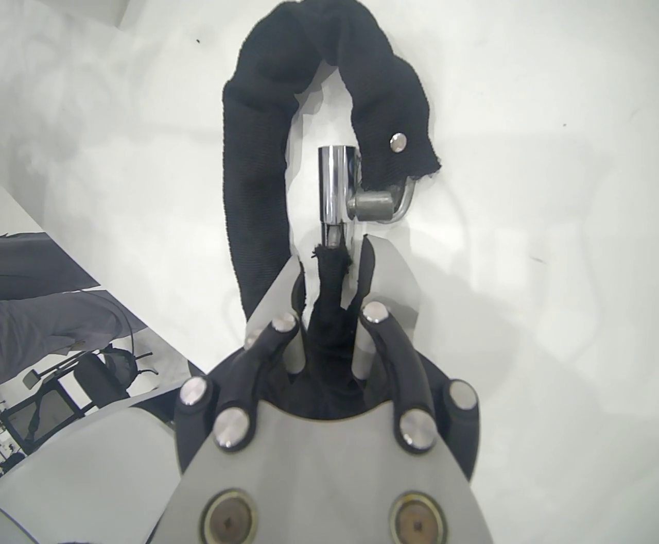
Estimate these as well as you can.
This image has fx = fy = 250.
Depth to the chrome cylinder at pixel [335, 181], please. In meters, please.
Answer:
0.115 m
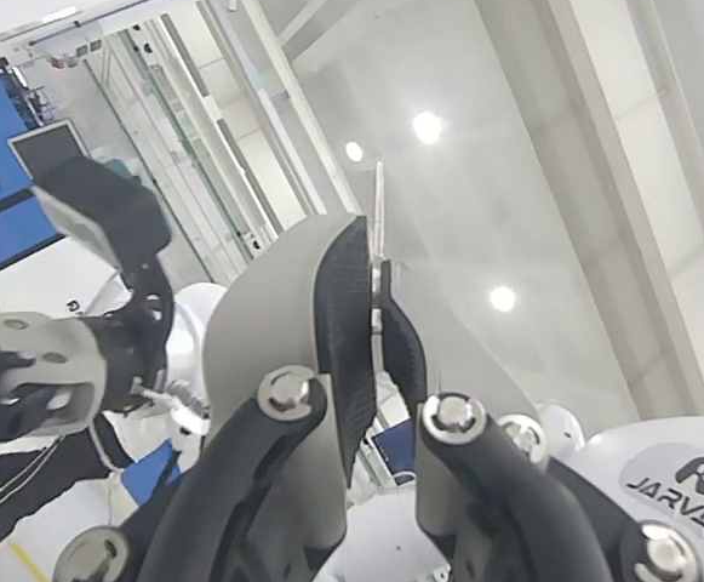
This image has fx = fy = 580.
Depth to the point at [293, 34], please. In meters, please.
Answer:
5.591 m
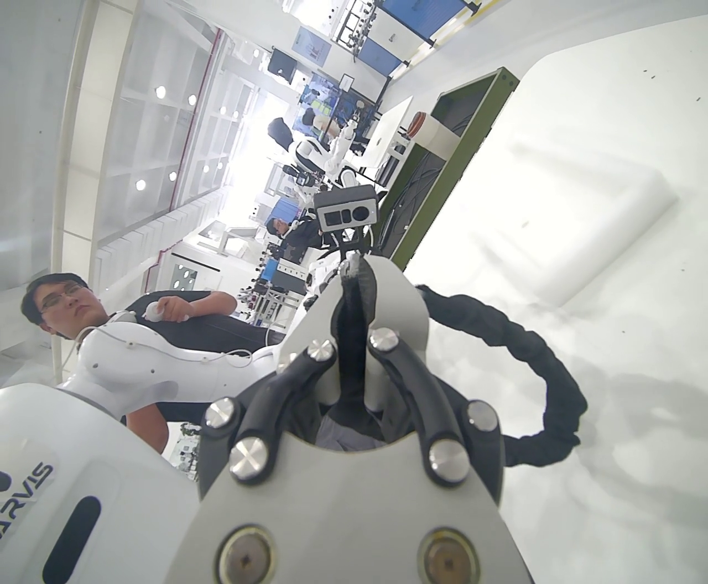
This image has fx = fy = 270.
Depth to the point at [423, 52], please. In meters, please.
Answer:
3.768 m
